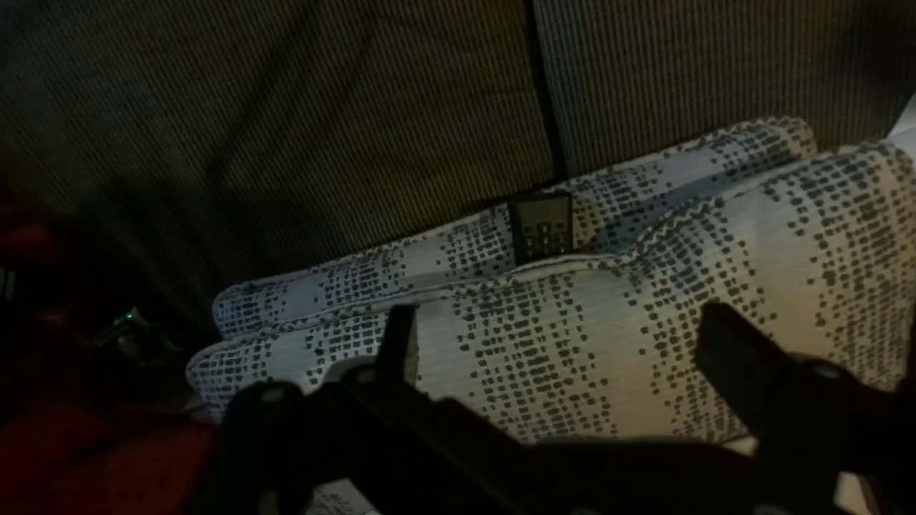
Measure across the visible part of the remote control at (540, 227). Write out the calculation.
Real size ≈ 4.8 cm
Edge pixels: (511, 231), (572, 224)
Apparent size = √((572 − 511)² + (231 − 224)²) = 61 px
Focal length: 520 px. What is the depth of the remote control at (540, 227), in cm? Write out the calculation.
Depth = focal length × real size ÷ apparent size = 520 × 4.8 ÷ 61 = 40.9 cm
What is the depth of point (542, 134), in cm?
47.3
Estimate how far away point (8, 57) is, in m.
0.447
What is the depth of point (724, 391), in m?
0.145
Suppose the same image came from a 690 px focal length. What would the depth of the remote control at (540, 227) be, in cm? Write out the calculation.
Depth = focal length × real size ÷ apparent size = 690 × 4.8 ÷ 61 = 54.3 cm
